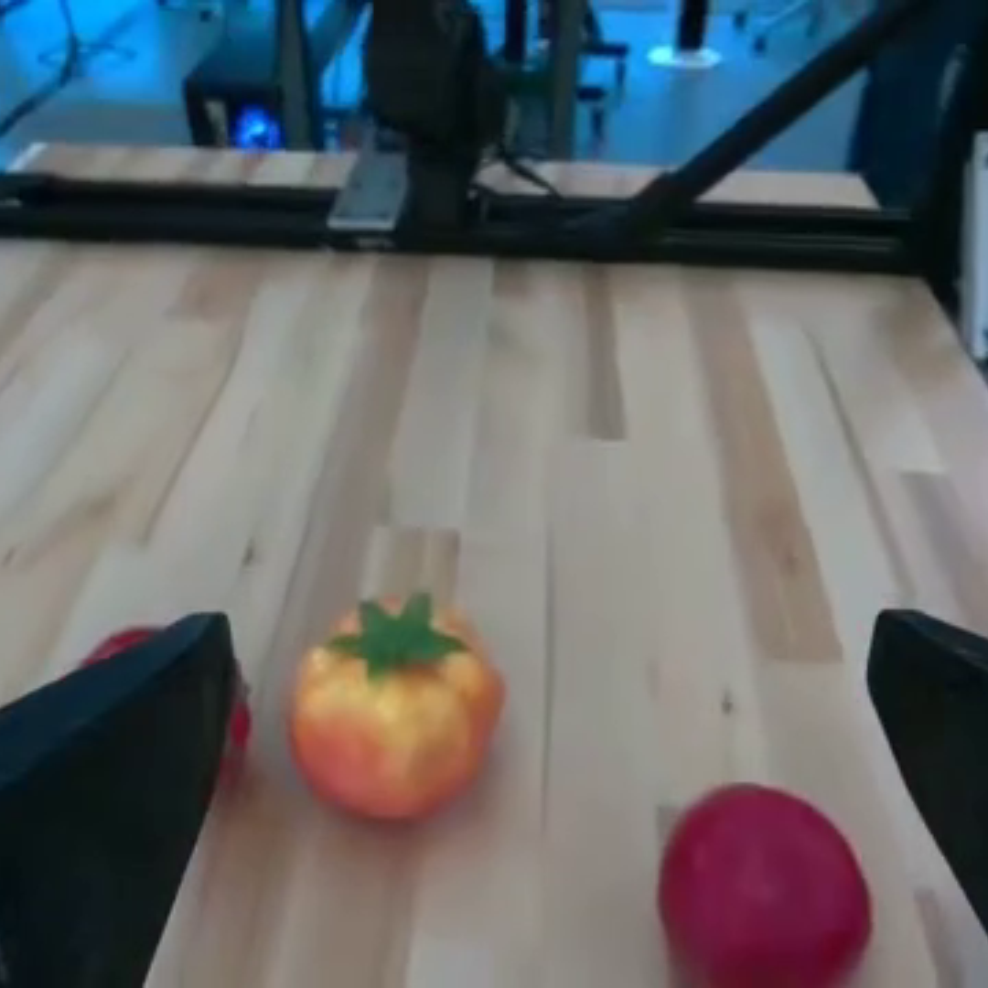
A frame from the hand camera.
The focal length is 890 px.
How far is the fingertip position from the red fruit at pixel (764, 893)?
a. 8 in
b. 5 in
c. 12 in
d. 20 in
Answer: a
